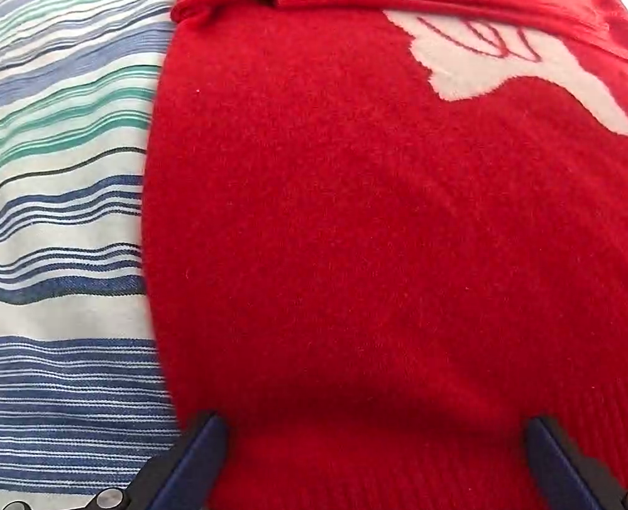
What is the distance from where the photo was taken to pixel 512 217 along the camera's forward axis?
0.383 ft

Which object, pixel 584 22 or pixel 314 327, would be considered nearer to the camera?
pixel 314 327

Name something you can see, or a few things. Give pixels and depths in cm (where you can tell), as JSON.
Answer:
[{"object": "red sweater", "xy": [410, 221], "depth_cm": 11.6}, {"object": "white motif", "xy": [504, 65], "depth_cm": 16.3}, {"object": "striped bed cover", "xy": [2, 284]}]

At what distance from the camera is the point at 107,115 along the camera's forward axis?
151mm

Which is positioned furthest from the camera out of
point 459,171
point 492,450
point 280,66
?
point 280,66

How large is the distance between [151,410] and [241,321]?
36mm

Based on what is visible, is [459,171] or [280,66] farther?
[280,66]

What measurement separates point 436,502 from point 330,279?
66 millimetres

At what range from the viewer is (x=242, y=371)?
98 mm

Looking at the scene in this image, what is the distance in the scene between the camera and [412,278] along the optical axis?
10.7 cm

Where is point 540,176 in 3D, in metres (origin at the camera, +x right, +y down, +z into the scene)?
(0.082, -0.032, 0.126)

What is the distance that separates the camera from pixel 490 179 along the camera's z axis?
124 mm

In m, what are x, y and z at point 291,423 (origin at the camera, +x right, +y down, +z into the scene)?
(-0.007, 0.042, 0.094)

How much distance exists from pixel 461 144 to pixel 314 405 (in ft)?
0.34

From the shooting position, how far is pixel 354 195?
0.12m

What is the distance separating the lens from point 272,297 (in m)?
0.11

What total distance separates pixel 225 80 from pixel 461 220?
11.0 centimetres

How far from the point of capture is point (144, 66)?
0.557 feet
